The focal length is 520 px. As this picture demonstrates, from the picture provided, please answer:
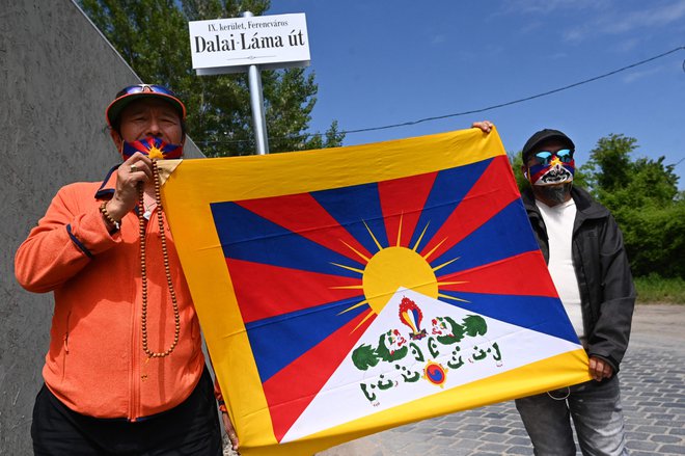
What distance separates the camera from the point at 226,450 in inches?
207

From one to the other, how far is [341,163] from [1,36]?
1.85 meters

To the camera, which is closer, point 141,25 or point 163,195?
point 163,195

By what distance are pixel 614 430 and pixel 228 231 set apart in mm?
2108

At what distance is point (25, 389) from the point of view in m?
2.66

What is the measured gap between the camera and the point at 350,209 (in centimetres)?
272

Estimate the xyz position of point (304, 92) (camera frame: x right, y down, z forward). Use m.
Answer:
(-1.42, -5.06, 19.64)

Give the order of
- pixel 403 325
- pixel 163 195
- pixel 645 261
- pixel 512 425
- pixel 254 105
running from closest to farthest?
1. pixel 163 195
2. pixel 403 325
3. pixel 512 425
4. pixel 254 105
5. pixel 645 261

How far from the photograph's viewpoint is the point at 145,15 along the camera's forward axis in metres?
17.5

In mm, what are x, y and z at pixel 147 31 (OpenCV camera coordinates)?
(-6285, -6335, 16906)

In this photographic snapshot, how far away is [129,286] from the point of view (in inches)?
75.9

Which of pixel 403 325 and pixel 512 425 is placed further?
pixel 512 425

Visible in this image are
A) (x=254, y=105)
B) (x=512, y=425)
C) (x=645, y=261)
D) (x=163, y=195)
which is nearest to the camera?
(x=163, y=195)

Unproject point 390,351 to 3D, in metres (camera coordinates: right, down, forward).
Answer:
(0.24, 0.61, 2.60)

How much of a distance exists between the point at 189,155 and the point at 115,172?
443 cm

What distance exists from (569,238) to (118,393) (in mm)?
2276

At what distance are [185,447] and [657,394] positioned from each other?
216 inches

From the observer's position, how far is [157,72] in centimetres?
1680

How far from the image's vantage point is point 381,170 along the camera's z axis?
9.18 ft

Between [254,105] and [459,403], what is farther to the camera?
[254,105]

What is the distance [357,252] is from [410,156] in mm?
624

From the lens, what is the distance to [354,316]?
8.55 feet

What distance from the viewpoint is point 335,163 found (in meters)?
2.70
